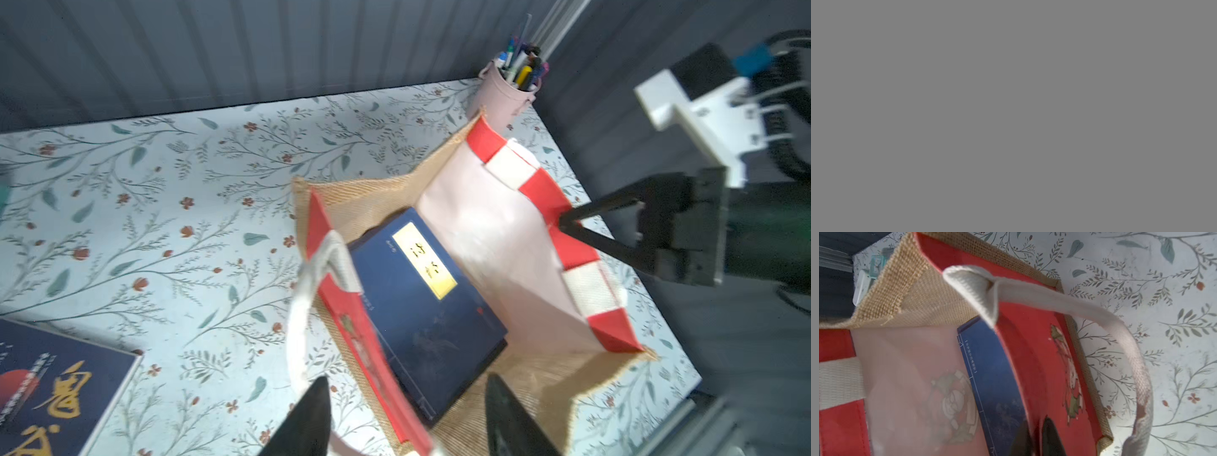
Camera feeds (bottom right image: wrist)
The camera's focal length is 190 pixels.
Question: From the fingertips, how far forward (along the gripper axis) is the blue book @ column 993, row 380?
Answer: The approach-axis offset between the TCP and the blue book @ column 993, row 380 is 14.0 cm.

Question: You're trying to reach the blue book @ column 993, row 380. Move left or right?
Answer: In the photo, the blue book @ column 993, row 380 is found to the left of the gripper.

